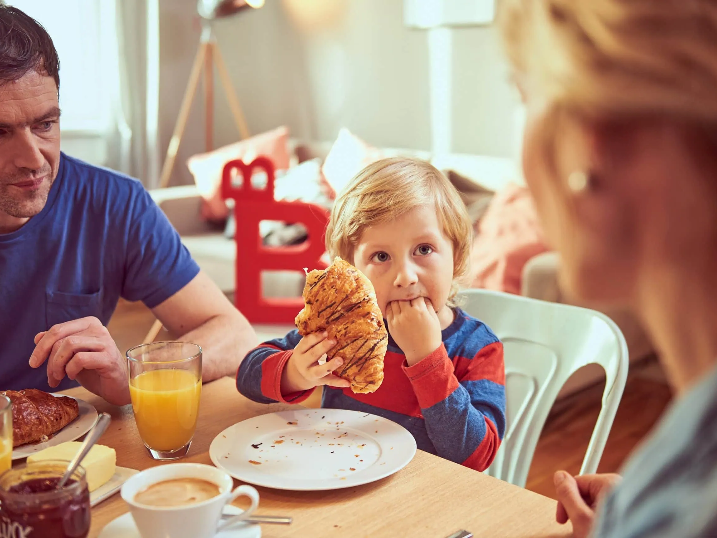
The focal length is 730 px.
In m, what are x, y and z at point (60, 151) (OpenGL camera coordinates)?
(-0.67, 0.26, -1.66)

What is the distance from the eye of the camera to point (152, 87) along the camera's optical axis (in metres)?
5.66

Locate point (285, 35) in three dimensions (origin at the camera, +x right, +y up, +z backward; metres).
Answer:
(-0.56, 1.81, -5.71)

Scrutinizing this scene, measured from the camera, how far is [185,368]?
1100 millimetres

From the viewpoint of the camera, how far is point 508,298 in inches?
64.1

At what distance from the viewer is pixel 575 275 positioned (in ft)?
1.70

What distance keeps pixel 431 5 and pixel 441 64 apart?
1.18ft

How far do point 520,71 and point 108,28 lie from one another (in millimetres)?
5502

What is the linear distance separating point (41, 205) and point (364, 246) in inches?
28.2

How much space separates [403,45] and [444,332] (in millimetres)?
3762

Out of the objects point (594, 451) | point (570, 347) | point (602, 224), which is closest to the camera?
point (602, 224)

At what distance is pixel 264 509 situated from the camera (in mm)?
922

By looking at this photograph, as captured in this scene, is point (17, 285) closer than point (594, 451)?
No

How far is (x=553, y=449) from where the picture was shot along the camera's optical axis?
3041mm

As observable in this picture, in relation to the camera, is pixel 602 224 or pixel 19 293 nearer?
pixel 602 224

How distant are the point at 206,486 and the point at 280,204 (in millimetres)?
2098

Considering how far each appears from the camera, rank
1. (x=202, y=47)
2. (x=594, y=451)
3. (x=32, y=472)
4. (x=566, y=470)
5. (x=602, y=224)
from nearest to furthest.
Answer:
(x=602, y=224) → (x=32, y=472) → (x=594, y=451) → (x=566, y=470) → (x=202, y=47)

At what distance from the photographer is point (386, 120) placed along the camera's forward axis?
508 cm

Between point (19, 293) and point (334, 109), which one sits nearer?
point (19, 293)

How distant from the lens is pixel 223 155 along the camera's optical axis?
186 inches

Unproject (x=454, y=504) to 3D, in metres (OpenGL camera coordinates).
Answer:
(0.12, -0.30, -0.93)

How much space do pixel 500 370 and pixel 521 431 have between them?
0.20 m

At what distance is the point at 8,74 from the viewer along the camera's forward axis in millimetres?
1474
